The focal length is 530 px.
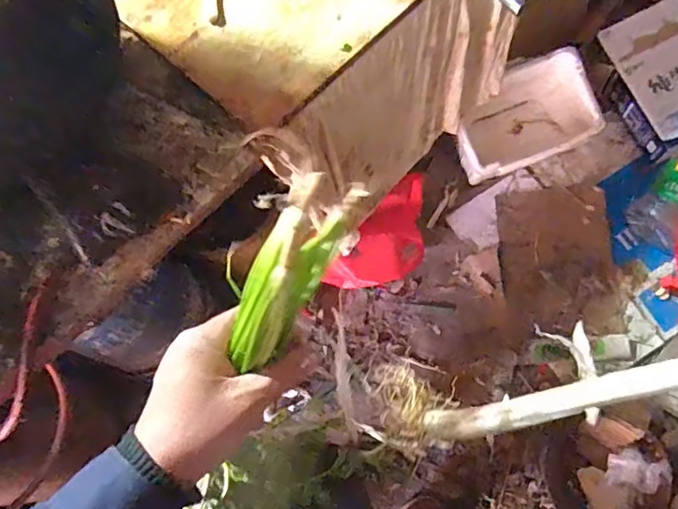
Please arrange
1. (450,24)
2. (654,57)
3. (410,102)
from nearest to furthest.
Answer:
1. (450,24)
2. (410,102)
3. (654,57)

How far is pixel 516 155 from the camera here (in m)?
1.468

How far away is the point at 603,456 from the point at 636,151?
32.20 inches

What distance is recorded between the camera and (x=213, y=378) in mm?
366

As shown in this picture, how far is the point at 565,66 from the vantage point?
1420mm

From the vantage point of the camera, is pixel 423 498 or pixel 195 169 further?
pixel 423 498

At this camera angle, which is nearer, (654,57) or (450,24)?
(450,24)

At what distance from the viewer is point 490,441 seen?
1.310m

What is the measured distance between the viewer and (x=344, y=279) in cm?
141.5

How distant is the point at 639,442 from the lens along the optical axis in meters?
1.210

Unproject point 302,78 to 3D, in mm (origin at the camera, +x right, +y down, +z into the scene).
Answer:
(-49, -250, 784)

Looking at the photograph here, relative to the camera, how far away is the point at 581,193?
55.48 inches

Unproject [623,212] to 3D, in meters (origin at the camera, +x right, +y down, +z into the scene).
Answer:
(0.790, -0.117, 1.419)

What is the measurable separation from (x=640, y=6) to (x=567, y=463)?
1237 mm

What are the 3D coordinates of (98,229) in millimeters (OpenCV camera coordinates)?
(-288, -28, 672)

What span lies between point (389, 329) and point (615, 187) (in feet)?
2.475

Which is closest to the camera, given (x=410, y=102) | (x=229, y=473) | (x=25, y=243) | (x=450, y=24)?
(x=229, y=473)

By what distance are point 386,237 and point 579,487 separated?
80.0cm

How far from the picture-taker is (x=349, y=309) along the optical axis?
1.463 m

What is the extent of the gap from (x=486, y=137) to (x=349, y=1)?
2.634 feet

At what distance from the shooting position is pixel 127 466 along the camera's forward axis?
34.8 centimetres

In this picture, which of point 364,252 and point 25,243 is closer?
point 25,243

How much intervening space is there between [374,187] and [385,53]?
1.312 feet
